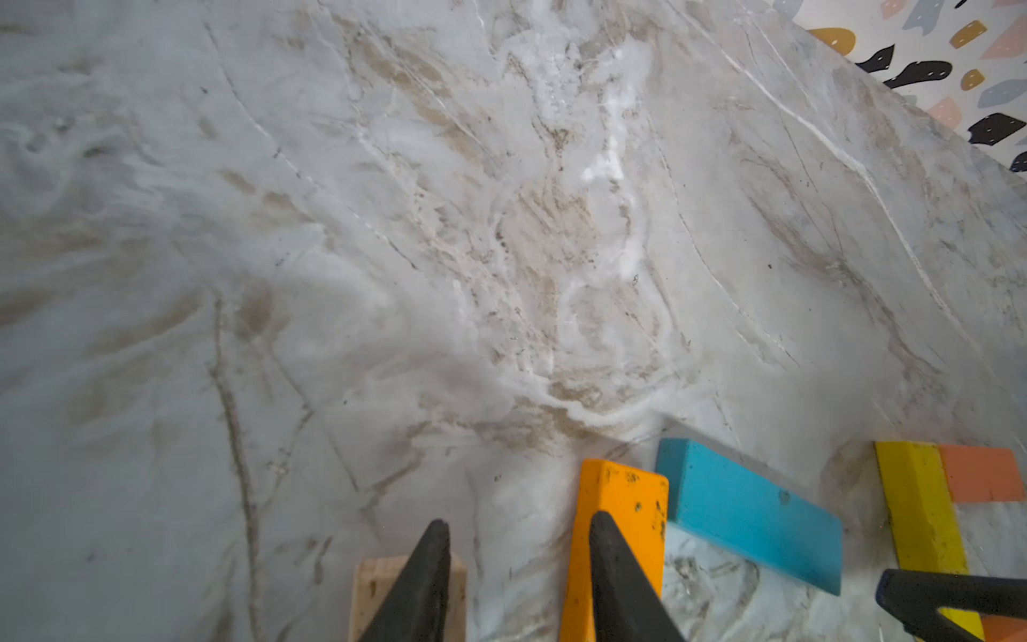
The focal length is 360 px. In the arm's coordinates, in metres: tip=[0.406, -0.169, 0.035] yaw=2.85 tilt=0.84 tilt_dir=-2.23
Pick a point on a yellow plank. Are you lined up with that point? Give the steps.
Yellow plank: pixel (626, 491)
Going straight down, the gripper lands at: (480, 522)
Gap right in the picture ≈ 0.046 m
Gap up in the picture ≈ 0.007 m
Picture right, in the arm's axes = (cos(yaw), sin(yaw)) = (cos(2.85), sin(2.85)) = (-0.958, 0.287)
Picture up, in the arm's axes = (-sin(yaw), cos(yaw)) = (-0.287, -0.958)
Move = gap right × picture right + gap up × picture up = 0.046 × (-0.958, 0.287) + 0.007 × (-0.287, -0.958) = (-0.046, 0.006) m
New position = tip + move = (0.406, -0.169) + (-0.046, 0.006) = (0.360, -0.163) m
Distance to move = √((-0.046)² + 0.006²) = 0.046 m
Lined up (within 0.02 m)? 0.046 ≥ 0.02, so no
